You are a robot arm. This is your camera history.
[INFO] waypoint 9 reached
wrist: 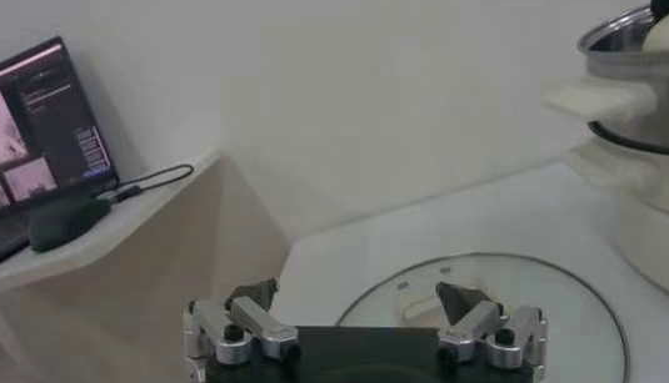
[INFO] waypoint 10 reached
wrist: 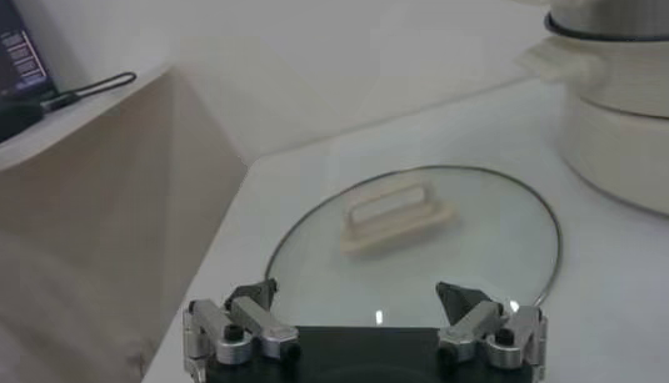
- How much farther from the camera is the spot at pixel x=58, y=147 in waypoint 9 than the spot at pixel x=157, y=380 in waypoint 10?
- 33.6 centimetres
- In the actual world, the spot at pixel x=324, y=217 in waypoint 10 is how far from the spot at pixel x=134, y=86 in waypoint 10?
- 30.7 centimetres
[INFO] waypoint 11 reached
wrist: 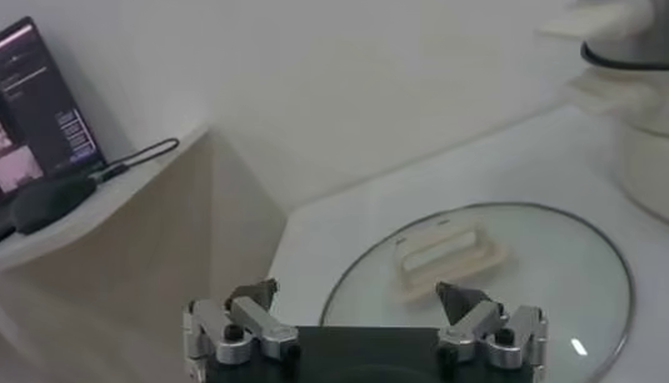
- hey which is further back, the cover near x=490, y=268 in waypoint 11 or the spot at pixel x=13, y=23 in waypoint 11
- the spot at pixel x=13, y=23 in waypoint 11
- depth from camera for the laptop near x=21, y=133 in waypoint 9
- 69.7 centimetres
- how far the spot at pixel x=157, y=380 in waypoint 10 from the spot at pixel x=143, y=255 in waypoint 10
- 55.1 centimetres
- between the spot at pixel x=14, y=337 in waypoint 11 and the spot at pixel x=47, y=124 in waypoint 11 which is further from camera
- the spot at pixel x=14, y=337 in waypoint 11
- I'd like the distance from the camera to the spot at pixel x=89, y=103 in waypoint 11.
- 69.3 centimetres
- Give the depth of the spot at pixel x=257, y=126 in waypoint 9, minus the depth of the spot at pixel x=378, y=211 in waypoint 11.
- 9.5 centimetres
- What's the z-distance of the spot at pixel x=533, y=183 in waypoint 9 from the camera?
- 61.1 centimetres
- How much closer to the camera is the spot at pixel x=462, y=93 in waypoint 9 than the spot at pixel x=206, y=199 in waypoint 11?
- 11.6 centimetres
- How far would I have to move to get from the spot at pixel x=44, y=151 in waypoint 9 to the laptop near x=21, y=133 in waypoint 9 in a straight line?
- 4.9 centimetres
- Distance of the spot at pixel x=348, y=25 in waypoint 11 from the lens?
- 60.9 centimetres
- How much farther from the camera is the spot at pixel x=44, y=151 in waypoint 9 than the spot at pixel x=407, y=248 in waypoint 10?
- 30.6 centimetres
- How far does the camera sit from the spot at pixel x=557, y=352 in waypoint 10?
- 26.5 centimetres
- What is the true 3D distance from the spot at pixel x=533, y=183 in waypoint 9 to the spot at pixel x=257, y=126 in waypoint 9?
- 44.6 centimetres
